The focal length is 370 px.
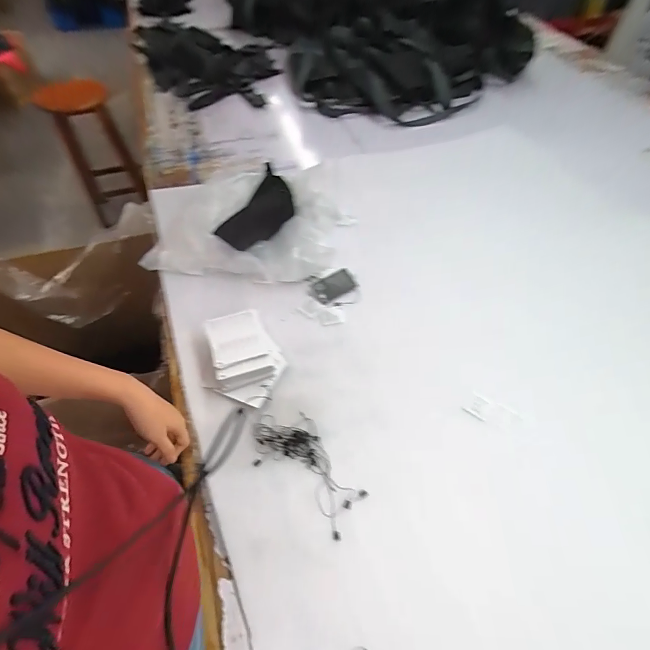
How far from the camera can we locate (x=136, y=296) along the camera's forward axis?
3.679 ft

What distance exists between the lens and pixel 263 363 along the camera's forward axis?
0.61 metres

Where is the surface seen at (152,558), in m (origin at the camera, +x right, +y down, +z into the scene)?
(-0.147, 0.200, 0.318)

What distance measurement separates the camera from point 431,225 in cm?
142.8

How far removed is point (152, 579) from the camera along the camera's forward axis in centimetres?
31.6

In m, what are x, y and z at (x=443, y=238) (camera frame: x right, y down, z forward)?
(0.449, -0.329, 1.413)

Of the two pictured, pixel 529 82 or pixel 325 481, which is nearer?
pixel 325 481

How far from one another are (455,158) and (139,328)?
1141 mm

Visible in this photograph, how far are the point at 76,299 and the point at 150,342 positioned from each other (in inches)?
9.41

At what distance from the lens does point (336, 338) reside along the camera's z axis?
26.98 inches

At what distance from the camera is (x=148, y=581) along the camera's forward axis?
1.024ft

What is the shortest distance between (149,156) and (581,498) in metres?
1.21

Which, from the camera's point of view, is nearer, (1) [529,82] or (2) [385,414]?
(2) [385,414]

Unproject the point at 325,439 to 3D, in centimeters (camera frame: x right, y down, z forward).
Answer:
(0.1, 18.3, 59.4)

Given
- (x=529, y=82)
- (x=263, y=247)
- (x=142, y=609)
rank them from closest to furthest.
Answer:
(x=142, y=609) < (x=263, y=247) < (x=529, y=82)

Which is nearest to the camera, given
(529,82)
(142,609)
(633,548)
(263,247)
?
(142,609)

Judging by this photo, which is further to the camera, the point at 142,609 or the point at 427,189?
the point at 427,189

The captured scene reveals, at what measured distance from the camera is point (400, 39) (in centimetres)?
133.3

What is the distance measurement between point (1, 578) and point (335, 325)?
564mm

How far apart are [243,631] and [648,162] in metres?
1.64

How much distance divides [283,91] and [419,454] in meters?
1.28

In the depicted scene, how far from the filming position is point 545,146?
1.27 m

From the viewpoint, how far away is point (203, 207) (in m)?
0.80
